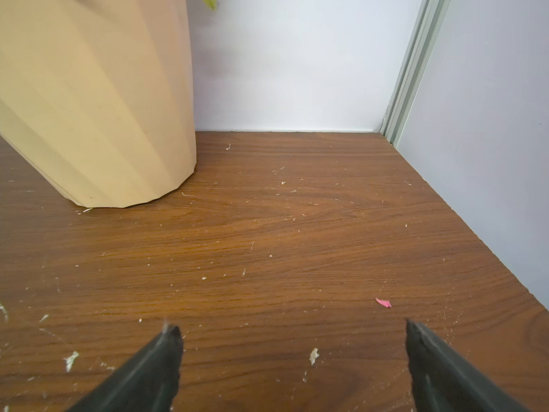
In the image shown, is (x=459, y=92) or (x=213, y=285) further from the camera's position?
(x=459, y=92)

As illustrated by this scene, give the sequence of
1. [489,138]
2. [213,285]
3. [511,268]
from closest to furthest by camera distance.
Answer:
[213,285], [511,268], [489,138]

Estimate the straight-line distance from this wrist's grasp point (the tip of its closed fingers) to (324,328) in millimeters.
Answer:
105

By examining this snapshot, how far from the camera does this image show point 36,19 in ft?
0.51

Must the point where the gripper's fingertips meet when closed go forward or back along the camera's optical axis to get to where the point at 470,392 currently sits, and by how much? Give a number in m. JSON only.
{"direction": "back", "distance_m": 0.036}

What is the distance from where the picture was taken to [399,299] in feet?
0.66

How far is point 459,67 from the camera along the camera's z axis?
1.073 ft

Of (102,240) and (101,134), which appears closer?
(101,134)

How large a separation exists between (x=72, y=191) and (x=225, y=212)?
154 mm

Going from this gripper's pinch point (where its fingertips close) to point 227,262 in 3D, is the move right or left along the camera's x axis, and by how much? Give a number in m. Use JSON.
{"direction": "left", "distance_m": 0.051}

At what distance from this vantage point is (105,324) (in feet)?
0.61

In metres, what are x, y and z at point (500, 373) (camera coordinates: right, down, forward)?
(0.168, 0.116, 0.161)

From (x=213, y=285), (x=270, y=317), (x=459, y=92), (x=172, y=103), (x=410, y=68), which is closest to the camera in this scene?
(x=270, y=317)

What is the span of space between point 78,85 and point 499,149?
17.12 inches

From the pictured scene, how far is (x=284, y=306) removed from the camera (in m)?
0.20

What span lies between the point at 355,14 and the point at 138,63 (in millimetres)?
357

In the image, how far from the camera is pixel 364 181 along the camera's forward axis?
1.118 ft

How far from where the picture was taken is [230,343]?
176 mm

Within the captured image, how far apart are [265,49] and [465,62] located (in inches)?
12.01

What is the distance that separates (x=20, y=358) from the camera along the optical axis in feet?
0.55

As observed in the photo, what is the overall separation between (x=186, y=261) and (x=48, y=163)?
0.490 ft

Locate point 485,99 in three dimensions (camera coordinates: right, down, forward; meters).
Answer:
(0.276, -0.131, 0.288)

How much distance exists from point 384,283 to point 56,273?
30.1 centimetres

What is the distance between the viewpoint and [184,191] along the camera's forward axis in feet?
1.01

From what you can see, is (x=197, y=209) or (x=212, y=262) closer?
(x=212, y=262)

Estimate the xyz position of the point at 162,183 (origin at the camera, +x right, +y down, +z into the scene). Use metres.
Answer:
(-0.128, -0.024, 0.274)

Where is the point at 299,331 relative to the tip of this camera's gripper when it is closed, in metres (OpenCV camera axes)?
(0.014, 0.042, 0.088)
